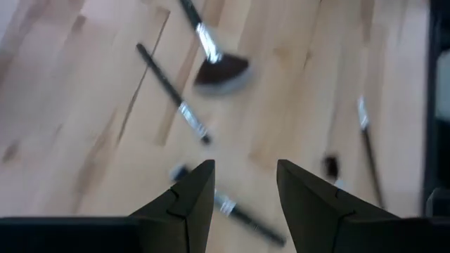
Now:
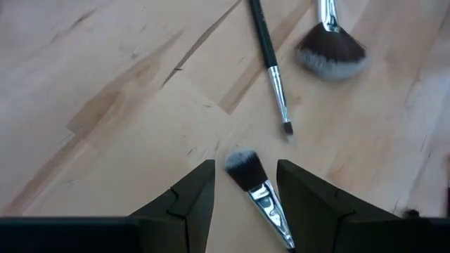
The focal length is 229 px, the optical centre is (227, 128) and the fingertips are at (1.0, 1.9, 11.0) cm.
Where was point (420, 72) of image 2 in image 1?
[310, 49]
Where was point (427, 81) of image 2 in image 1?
[315, 56]
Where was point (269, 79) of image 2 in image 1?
[183, 112]
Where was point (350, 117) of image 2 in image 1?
[255, 110]
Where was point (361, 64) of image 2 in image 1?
[246, 72]
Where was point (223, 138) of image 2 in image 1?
[164, 162]
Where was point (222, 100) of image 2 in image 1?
[155, 139]
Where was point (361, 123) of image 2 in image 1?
[266, 111]
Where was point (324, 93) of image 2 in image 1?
[229, 102]
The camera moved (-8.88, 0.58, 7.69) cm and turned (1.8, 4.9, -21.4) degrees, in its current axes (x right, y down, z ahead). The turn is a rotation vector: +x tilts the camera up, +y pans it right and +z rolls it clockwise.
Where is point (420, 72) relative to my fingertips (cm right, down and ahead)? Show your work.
In image 1: (310, 49)
Lens distortion: small
With the camera's turn undone = (310, 49) rotated by (-1.8, -4.9, 21.4) degrees = (309, 90)
Parallax in x = 309 − 420 = -111 px
Pixels from centre = 309 − 227 = 82 px
Depth = (focal length × move right − pixels from centre × move ahead) ÷ parallax = (229 × (-8.88) − 82 × 7.69) ÷ (-111) = (-2033.52 − 630.58) ÷ (-111) = -2664.1 ÷ (-111) = 24.0 cm
Right of the camera ≈ 20.7 cm
Down from the camera ≈ -6.0 cm
Offset = (right, down, depth) − fingertips = (20.7, -6.0, 24.0) − (1.0, 1.9, 11.0) = (19.7, -7.9, 13.0) cm
Would closing now pinch that exact spot? no
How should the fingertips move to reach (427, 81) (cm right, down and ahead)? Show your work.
In image 1: (315, 56)
Lens distortion: small
With the camera's turn undone = (315, 56) rotated by (-1.8, -4.9, 21.4) degrees = (311, 98)
Parallax in x = 311 − 427 = -116 px
Pixels from centre = 311 − 227 = 84 px
Depth = (focal length × move right − pixels from centre × move ahead) ÷ parallax = (229 × (-8.88) − 84 × 7.69) ÷ (-116) = (-2033.52 − 645.96) ÷ (-116) = -2679.48 ÷ (-116) = 23.1 cm
Right of the camera ≈ 20.6 cm
Down from the camera ≈ -4.8 cm
Offset = (right, down, depth) − fingertips = (20.6, -4.8, 23.1) − (1.0, 1.9, 11.0) = (19.6, -6.7, 12.1) cm
Would closing now pinch that exact spot? no
